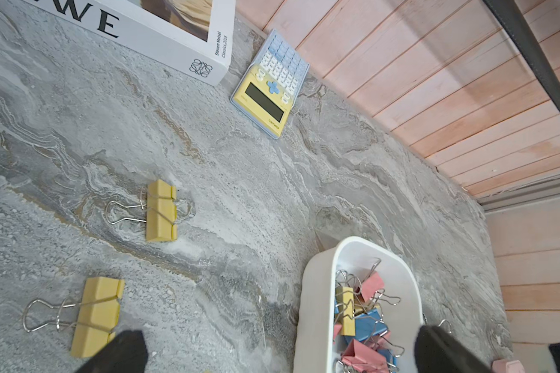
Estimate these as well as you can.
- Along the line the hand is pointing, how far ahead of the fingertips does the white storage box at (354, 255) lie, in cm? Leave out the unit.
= 22.1
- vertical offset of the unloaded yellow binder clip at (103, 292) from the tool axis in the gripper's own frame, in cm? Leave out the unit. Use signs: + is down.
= 8.3
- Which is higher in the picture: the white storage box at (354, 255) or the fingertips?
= the white storage box at (354, 255)
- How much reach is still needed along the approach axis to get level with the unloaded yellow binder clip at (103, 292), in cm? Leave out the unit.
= 9.3
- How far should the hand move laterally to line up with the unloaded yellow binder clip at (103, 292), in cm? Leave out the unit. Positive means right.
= -13.2
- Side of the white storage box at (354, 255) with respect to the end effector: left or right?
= right
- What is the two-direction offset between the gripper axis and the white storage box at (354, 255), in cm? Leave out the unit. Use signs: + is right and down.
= (9.4, 16.3)
